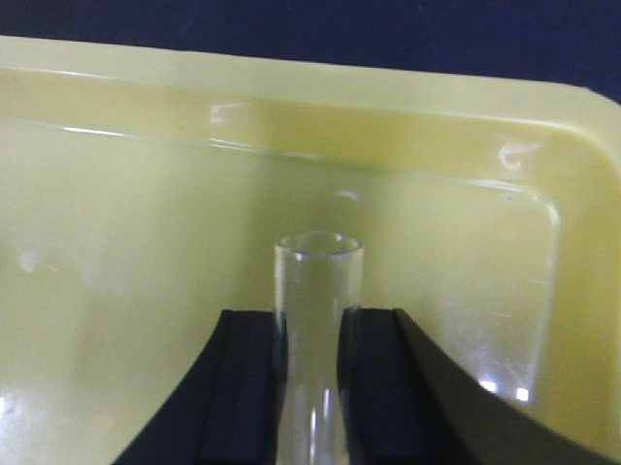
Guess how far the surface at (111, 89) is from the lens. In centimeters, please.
18.1
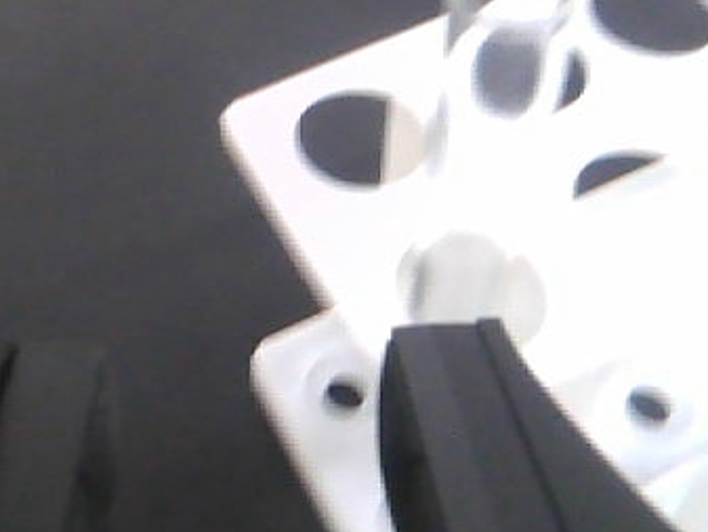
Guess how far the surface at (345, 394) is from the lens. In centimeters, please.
25.1
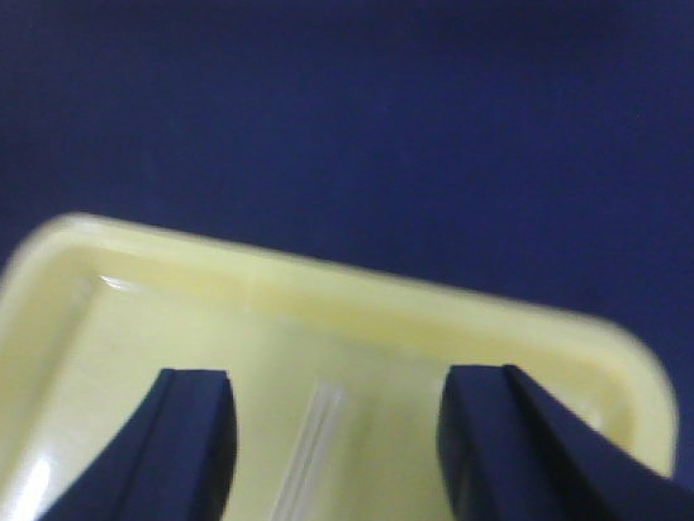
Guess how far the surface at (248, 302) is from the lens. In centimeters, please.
33.3
